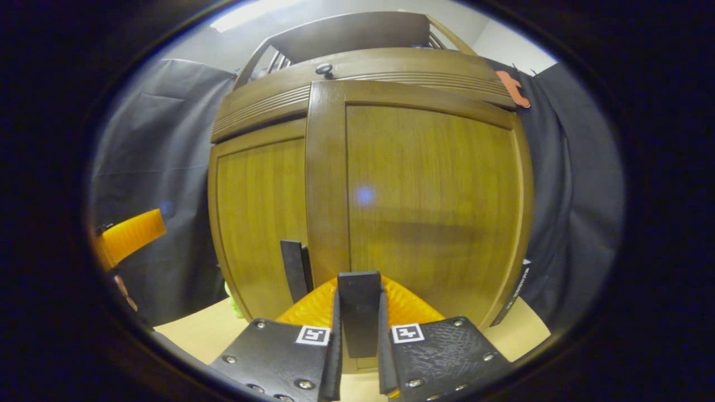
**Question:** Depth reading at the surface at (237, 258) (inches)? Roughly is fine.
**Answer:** 8 inches

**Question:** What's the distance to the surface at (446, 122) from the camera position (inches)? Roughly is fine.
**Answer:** 5 inches

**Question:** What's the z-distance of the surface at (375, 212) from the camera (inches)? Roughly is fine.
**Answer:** 6 inches

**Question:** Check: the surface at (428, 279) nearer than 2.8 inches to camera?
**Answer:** no

